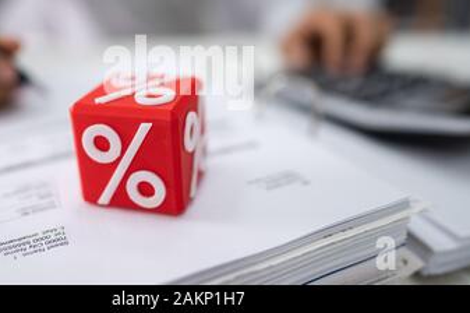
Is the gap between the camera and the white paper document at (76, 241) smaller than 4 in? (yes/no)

No.

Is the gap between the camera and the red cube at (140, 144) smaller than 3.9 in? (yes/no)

No.

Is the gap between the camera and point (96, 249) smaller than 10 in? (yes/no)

Yes.

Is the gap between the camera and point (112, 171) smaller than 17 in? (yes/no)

Yes.

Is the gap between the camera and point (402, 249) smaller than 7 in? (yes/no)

No.

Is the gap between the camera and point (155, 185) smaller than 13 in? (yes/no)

Yes.

